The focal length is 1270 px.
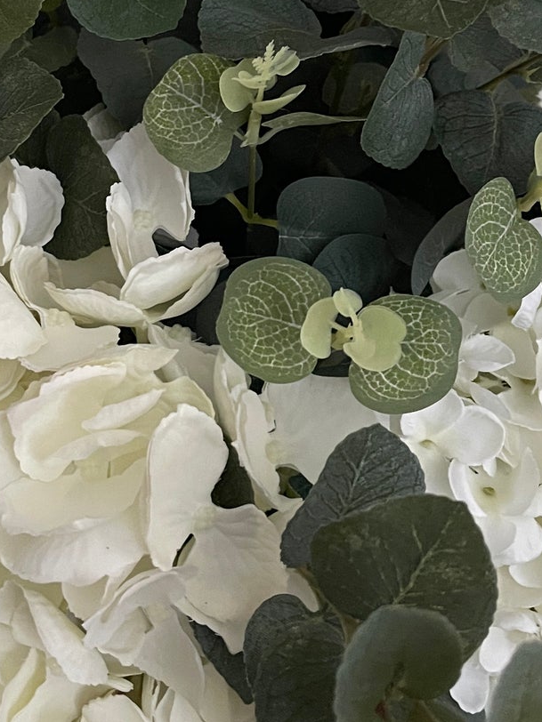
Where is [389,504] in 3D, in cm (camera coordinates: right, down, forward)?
(3, 4, 34)

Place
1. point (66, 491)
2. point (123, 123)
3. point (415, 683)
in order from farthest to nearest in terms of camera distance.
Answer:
point (123, 123) > point (66, 491) > point (415, 683)

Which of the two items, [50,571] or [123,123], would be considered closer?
[50,571]

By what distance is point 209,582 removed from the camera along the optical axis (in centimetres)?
39

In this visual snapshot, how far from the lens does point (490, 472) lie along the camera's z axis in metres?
0.42

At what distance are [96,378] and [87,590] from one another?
0.21ft

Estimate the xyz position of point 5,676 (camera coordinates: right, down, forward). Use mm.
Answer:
(-82, 96, 406)

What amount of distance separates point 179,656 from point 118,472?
6cm

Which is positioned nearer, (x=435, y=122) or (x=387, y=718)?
(x=387, y=718)

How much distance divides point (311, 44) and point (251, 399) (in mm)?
119

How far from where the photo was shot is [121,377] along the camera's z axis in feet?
1.27

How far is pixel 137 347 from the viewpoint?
391 millimetres

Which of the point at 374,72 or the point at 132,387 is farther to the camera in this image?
the point at 374,72

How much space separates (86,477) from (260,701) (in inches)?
3.3

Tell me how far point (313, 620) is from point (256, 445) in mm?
54

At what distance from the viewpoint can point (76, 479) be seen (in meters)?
0.39

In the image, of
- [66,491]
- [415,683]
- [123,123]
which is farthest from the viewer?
[123,123]

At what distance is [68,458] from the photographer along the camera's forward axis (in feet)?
1.25

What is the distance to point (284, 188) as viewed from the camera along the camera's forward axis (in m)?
0.47

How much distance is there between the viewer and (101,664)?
399mm

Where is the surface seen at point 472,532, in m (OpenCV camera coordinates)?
(0.05, 0.04, 0.33)

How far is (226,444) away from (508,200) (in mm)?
116

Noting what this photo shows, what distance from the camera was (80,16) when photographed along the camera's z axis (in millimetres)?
422
